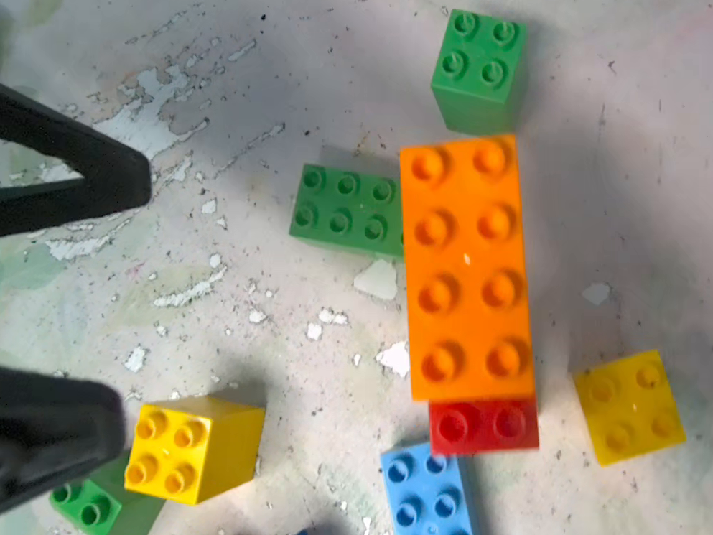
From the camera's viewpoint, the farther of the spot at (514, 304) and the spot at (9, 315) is the spot at (9, 315).
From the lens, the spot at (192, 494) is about 0.206 meters away.
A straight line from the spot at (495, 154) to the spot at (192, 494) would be 0.169 meters long.
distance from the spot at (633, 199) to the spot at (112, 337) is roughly 0.262 meters
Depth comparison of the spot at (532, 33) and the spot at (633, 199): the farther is the spot at (532, 33).
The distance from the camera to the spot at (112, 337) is 0.278 meters.
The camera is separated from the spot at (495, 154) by 0.122 meters.
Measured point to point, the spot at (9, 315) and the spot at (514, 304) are 0.281 meters apart.
